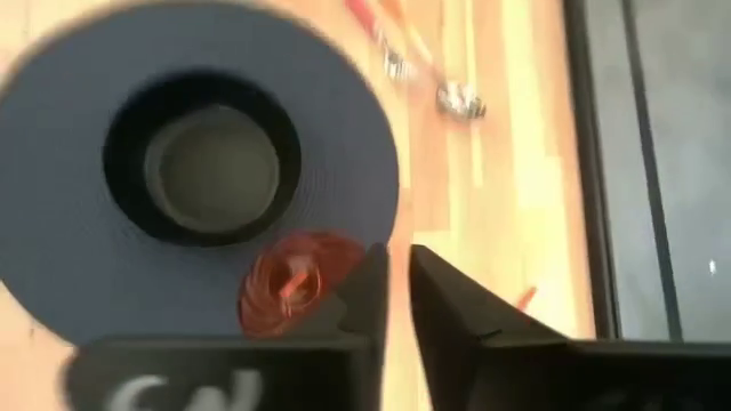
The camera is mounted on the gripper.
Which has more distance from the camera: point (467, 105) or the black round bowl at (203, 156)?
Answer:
Looks like point (467, 105).
